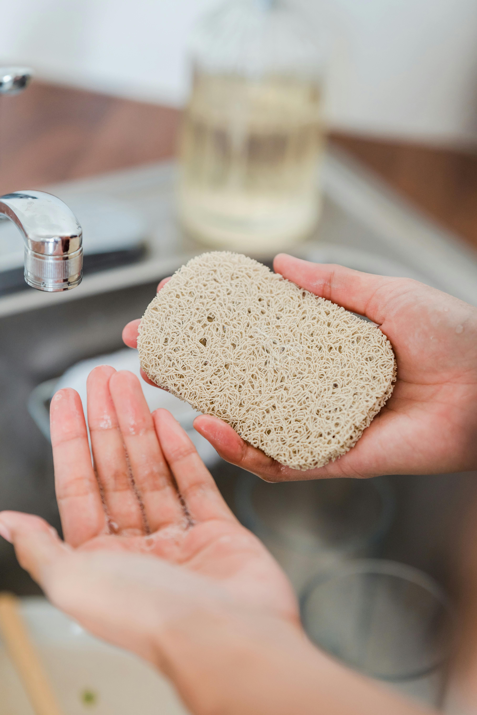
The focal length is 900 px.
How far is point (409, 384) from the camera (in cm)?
41.0
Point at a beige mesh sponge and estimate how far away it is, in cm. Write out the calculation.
Position in the image: (266, 358)
Opposite edges: (152, 300), (375, 414)
Apparent span = sqrt((375 - 152)^2 + (414 - 300)^2) = 250 px
Actual span ≈ 11.0 cm
Depth = focal length * actual span / apparent span = 900 * 11.0 / 250 = 39.6 cm
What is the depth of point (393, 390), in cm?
40.4
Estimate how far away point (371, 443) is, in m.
0.399
